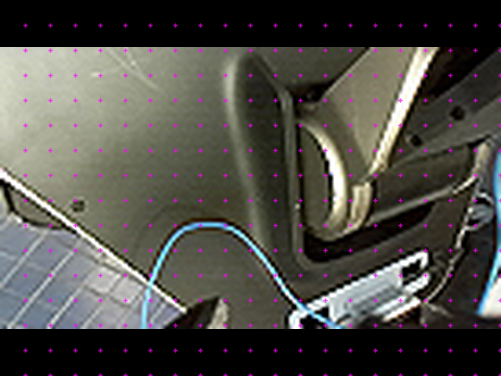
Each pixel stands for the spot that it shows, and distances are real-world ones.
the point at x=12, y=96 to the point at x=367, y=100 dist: 25.2 centimeters
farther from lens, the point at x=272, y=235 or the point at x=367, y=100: the point at x=272, y=235
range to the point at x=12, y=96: 23.4 centimeters
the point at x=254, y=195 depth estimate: 31.2 centimeters
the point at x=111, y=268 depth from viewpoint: 59.4 centimeters
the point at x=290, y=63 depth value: 34.5 centimeters
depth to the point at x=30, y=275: 54.3 centimeters
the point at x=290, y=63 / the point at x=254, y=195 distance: 14.8 centimeters
